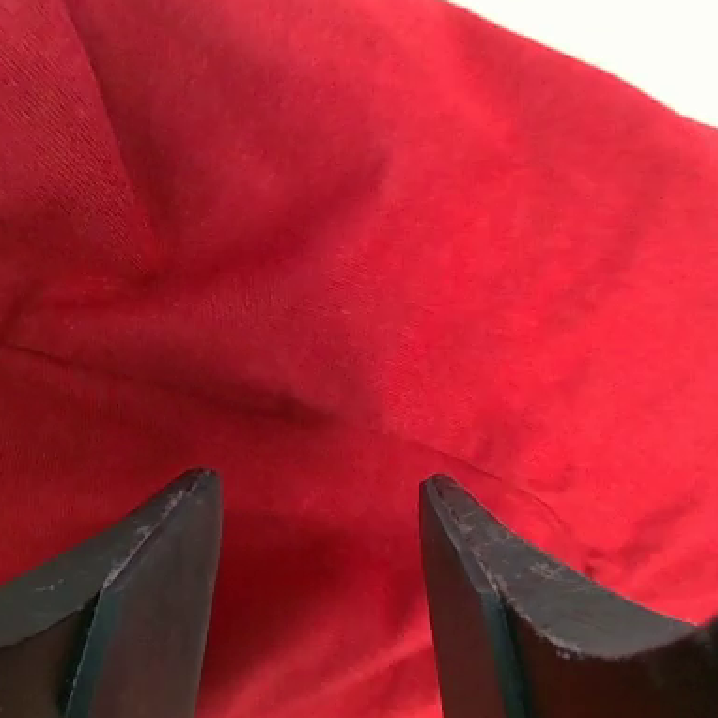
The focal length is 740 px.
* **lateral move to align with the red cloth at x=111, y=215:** Left by 37 millimetres
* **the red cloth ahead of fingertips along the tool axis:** 27 millimetres
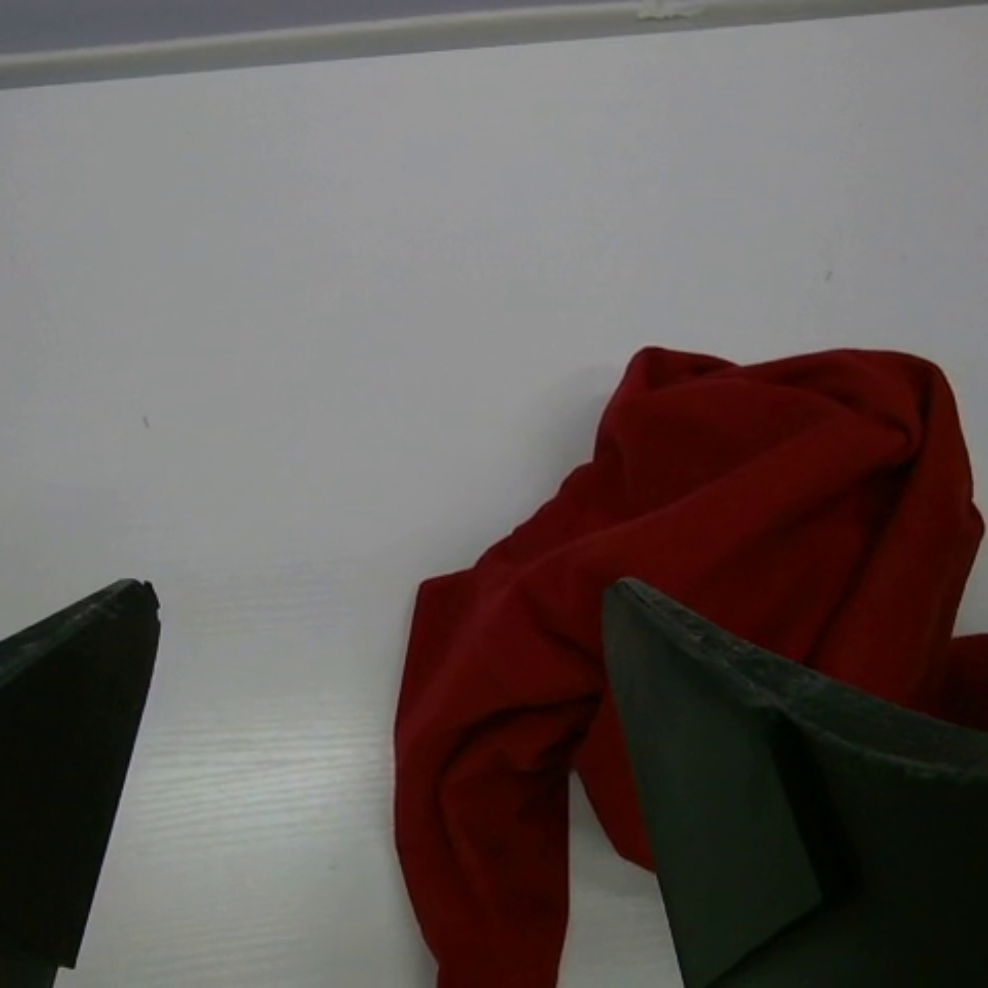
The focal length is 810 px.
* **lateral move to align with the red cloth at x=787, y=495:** Right by 132 millimetres
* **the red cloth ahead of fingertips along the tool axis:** 90 millimetres
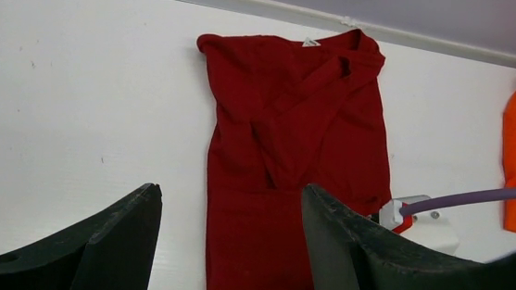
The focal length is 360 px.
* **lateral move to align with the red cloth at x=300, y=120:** Right by 74 millimetres
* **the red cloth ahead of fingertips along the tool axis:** 231 millimetres
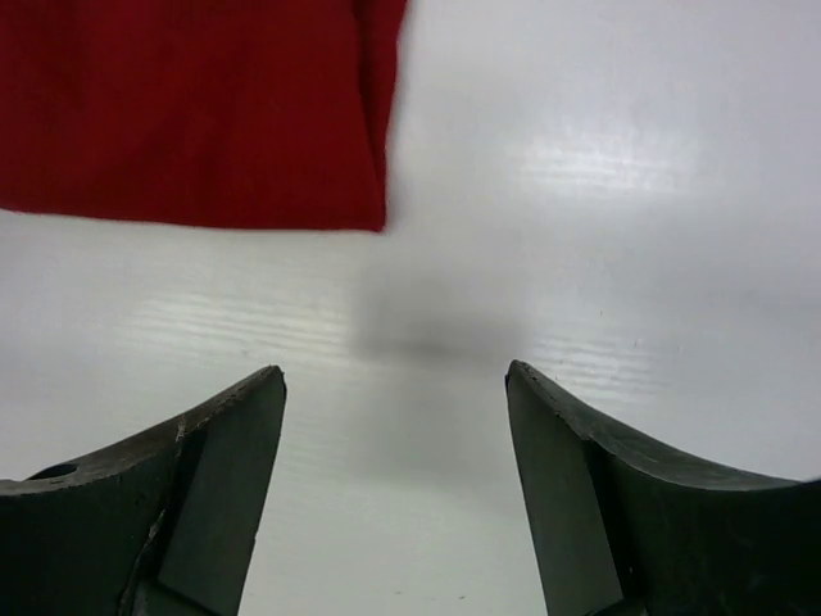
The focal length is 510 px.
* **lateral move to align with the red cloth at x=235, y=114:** Left by 60 millimetres
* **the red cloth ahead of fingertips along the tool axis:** 95 millimetres
